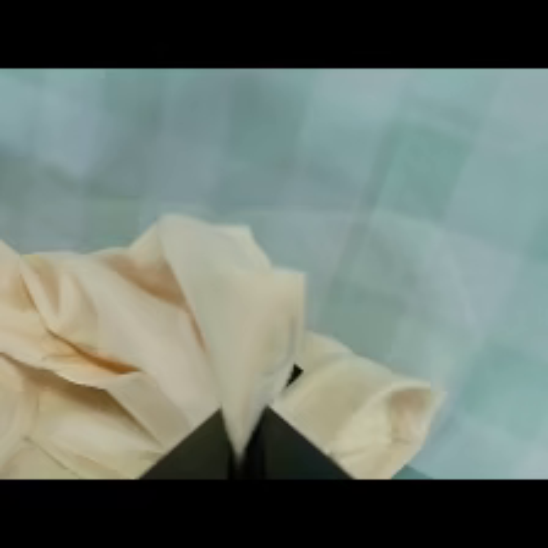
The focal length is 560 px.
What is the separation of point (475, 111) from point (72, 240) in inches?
9.27

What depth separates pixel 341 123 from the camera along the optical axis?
267 mm

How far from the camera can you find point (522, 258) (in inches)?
9.84

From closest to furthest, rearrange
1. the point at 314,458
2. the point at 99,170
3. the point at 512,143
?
the point at 314,458 < the point at 512,143 < the point at 99,170

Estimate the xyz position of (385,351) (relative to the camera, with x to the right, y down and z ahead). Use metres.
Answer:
(0.075, 0.023, 0.285)

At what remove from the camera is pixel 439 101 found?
0.247m

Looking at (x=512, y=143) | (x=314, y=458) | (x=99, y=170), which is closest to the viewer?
(x=314, y=458)

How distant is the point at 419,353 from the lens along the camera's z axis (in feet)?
0.914

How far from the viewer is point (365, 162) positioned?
268 millimetres

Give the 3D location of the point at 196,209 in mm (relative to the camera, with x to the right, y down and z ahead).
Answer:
(-23, -53, 310)

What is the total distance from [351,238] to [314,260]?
2.2 cm

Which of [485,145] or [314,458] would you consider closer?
[314,458]

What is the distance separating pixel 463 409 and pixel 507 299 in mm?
59

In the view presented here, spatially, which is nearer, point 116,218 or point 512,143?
point 512,143

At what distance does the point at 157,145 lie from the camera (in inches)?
12.21

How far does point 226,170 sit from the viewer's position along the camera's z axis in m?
0.297

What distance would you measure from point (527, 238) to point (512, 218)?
11 millimetres

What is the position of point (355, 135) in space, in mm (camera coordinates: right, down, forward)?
(56, -81, 266)

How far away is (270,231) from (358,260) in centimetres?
4.9

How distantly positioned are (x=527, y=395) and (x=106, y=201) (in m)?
0.247

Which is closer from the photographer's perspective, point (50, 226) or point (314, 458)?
point (314, 458)

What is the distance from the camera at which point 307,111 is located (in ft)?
0.893

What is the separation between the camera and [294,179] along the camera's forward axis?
0.931 feet
